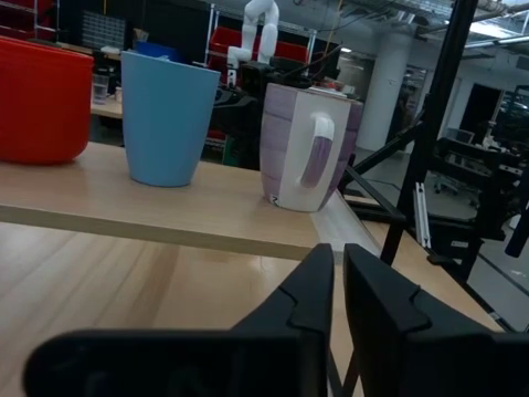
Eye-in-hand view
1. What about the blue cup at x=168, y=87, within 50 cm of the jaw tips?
Yes
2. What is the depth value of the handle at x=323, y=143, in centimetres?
Around 28.5 cm
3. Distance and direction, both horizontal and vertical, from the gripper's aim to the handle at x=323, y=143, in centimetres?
Left: 0.2 cm / up: 0.2 cm
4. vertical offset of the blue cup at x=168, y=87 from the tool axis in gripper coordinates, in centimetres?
Up: 4.4 cm
